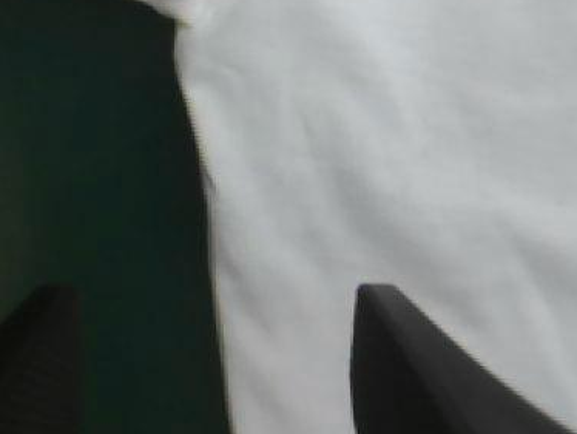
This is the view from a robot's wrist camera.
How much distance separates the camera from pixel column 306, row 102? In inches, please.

Roughly 7.4 inches

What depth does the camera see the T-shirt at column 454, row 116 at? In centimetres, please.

Roughly 19.3 centimetres

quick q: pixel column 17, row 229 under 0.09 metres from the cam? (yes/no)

No

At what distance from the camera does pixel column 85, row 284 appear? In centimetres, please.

Roughly 19.1 centimetres

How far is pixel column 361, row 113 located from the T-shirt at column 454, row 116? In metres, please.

Roughly 0.023 metres

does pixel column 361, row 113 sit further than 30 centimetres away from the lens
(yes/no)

No

